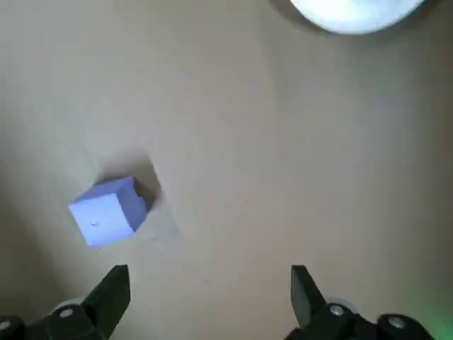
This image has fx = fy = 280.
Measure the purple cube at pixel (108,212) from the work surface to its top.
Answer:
6.5 cm
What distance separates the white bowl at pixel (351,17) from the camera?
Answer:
29.5 cm
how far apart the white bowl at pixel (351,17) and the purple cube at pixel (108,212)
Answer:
34.3 cm
